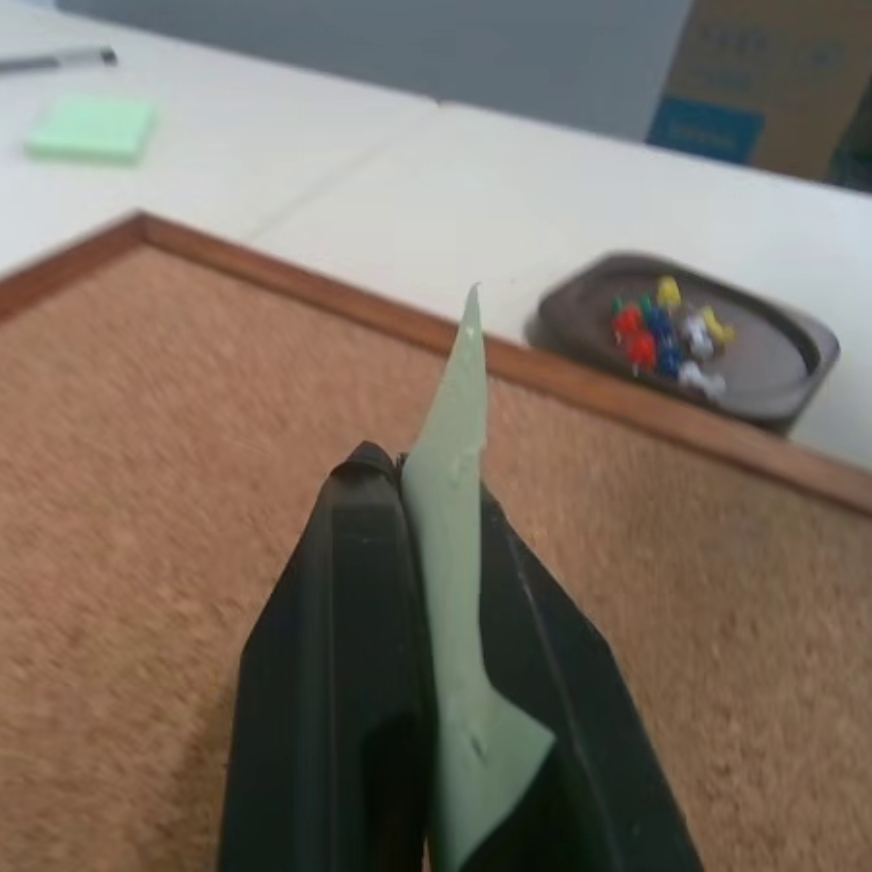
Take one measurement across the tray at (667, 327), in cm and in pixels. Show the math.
True size ≈ 9.2 cm
Opposite edges: (555, 286), (822, 384)
Size in the image = √((822 - 555)² + (384 - 286)²) = 284 px
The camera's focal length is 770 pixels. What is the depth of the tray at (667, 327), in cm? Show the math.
Distance = focal length · true size / size in the image = 770 · 9.2 / 284 = 24.9 cm
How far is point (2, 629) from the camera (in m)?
0.145
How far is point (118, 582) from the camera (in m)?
0.156
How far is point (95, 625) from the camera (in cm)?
14.7
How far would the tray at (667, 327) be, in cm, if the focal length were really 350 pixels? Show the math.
Distance = focal length · true size / size in the image = 350 · 9.2 / 284 = 11.3 cm
